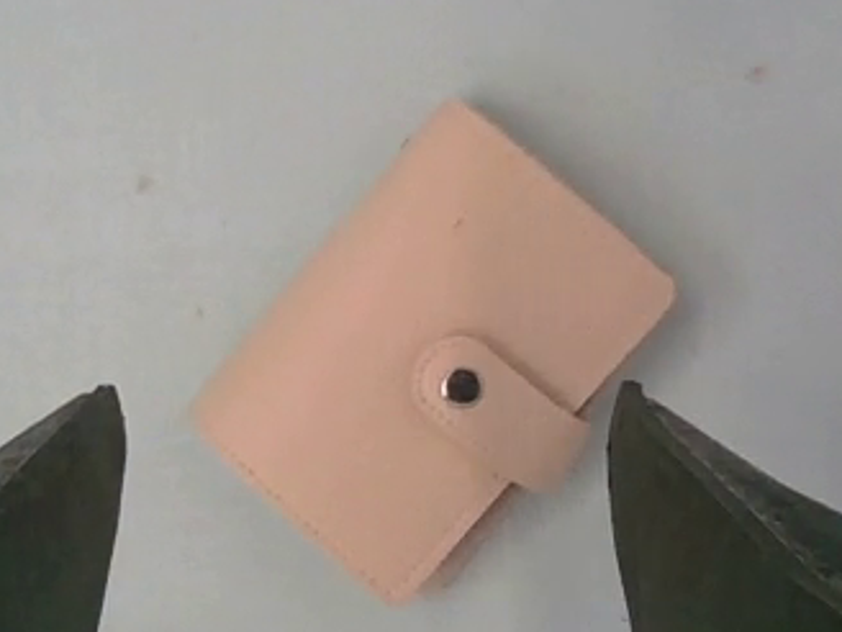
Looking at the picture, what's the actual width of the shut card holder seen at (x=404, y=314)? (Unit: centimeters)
It's about 10.3cm across.

